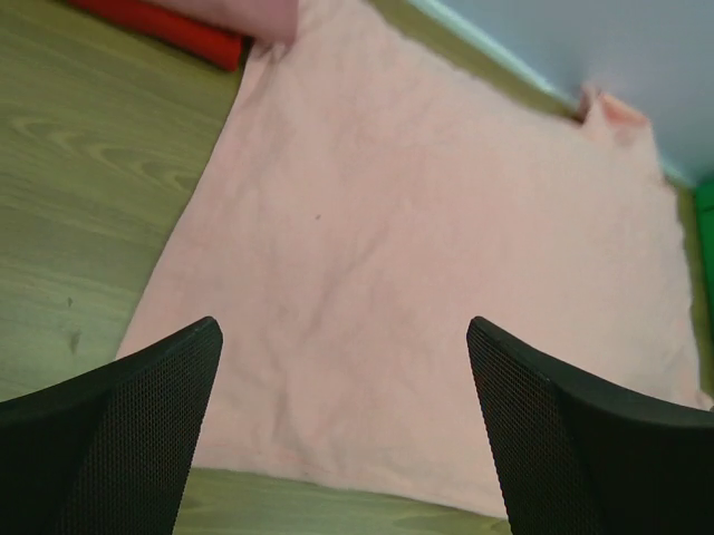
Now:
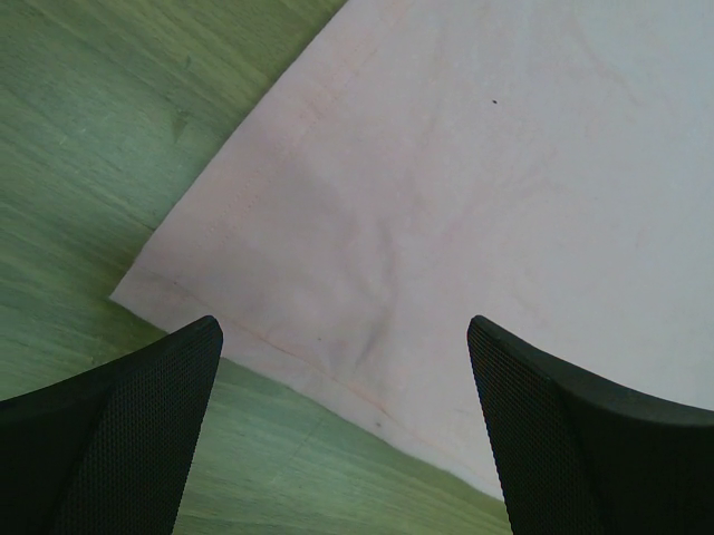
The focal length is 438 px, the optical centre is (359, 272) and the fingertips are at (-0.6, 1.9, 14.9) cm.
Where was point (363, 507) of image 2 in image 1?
out of view
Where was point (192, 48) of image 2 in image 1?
[72, 292]
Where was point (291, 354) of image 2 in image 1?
[219, 446]
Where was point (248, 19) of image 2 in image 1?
[106, 259]
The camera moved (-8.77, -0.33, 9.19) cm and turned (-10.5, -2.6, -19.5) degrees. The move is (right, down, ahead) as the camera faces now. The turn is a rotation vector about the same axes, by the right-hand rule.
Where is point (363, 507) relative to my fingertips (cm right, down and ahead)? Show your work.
Same point in image 1: out of view, so can't triangulate
Depth ≈ 23.4 cm
Right of the camera = (x − centre x) × depth / focal length = (363 − 359) × 23.4 / 438 = 0.2 cm
Down from the camera = (y − centre y) × depth / focal length = (507 − 272) × 23.4 / 438 = 12.6 cm
Offset = (right, down, depth) − fingertips = (0.2, 12.6, 23.4) − (-0.6, 1.9, 14.9) = (0.8, 10.7, 8.5) cm
Between the fingers? no
